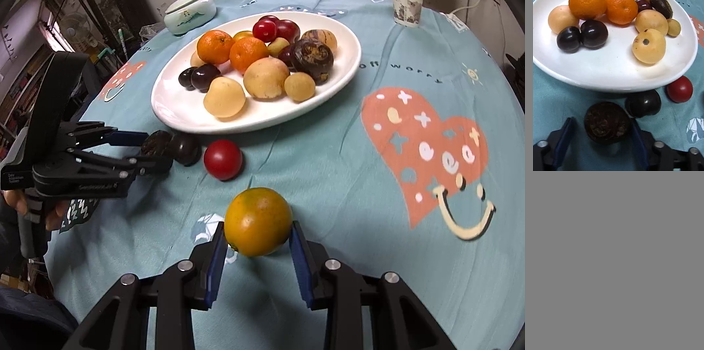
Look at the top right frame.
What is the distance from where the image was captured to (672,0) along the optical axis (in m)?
0.176

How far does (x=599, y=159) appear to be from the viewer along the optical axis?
0.104m

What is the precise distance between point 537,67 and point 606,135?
11.1 cm

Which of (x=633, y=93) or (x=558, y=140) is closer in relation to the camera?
(x=558, y=140)

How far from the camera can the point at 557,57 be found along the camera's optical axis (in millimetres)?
125

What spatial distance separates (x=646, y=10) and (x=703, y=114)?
0.157m

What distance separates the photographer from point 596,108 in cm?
10.9

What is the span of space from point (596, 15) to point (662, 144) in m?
0.142

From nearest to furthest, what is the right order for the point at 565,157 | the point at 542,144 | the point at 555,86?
the point at 542,144 → the point at 565,157 → the point at 555,86

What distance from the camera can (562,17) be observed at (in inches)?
4.80

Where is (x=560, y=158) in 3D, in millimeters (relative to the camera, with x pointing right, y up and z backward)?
(-37, -49, -67)

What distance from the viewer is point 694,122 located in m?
0.136

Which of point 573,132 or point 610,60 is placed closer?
point 573,132

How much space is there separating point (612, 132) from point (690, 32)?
0.173 meters

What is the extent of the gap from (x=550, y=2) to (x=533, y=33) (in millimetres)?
79

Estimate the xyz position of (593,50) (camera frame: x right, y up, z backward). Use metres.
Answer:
(-0.029, 0.040, -0.139)

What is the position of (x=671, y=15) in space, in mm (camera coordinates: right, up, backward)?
(85, 106, -158)

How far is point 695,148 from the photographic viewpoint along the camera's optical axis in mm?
70

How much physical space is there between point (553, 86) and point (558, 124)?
1.60 inches

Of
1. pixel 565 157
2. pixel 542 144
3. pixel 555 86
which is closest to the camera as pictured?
pixel 542 144

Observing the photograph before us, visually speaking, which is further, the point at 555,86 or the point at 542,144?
the point at 555,86

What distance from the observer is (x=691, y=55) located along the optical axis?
0.424 feet

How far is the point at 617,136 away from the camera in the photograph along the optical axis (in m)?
0.100
